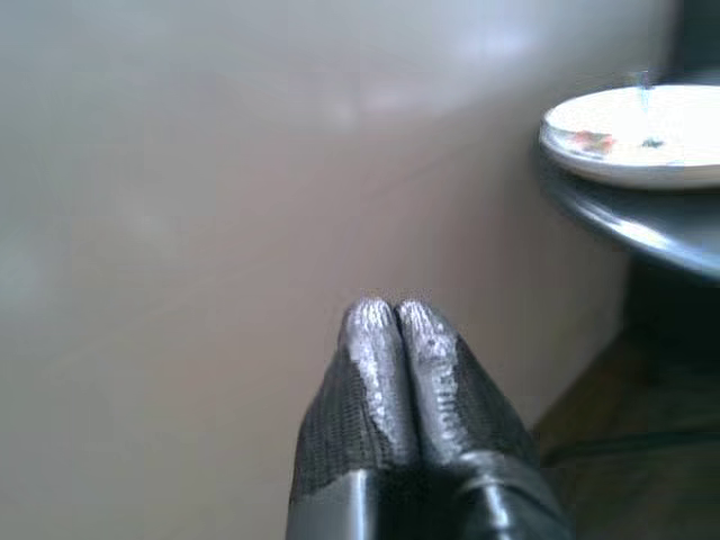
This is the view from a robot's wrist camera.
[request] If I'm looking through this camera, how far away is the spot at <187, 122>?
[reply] Estimated at 12.7 inches.
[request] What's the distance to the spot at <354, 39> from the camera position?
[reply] 15.3 inches, roughly.
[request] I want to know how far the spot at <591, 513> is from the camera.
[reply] I'd say 32.8 inches.
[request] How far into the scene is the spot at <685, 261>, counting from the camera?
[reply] It's 12.4 inches away.
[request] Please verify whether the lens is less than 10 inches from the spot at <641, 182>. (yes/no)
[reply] No
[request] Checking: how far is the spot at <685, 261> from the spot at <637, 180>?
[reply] They're about 3.9 inches apart.
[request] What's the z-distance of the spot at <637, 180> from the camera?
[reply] Around 15.1 inches.
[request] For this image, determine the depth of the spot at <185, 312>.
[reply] Roughly 14.6 inches.
